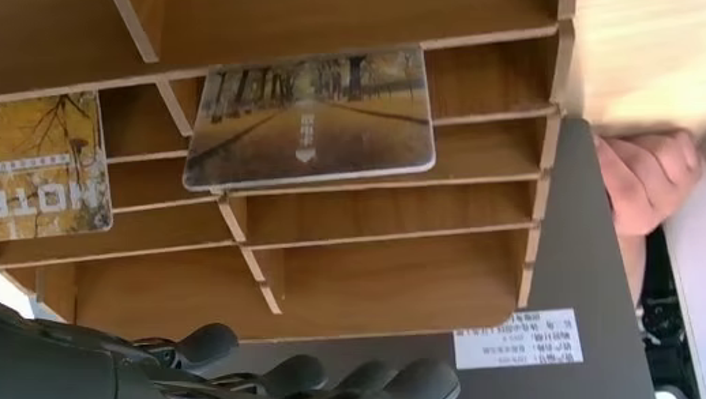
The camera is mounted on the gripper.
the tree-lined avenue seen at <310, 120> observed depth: 14.1 centimetres.
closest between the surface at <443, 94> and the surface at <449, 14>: The surface at <449, 14>.
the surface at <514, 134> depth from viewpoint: 19.9 centimetres.
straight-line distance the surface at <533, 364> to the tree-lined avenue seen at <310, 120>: 25.6 centimetres.
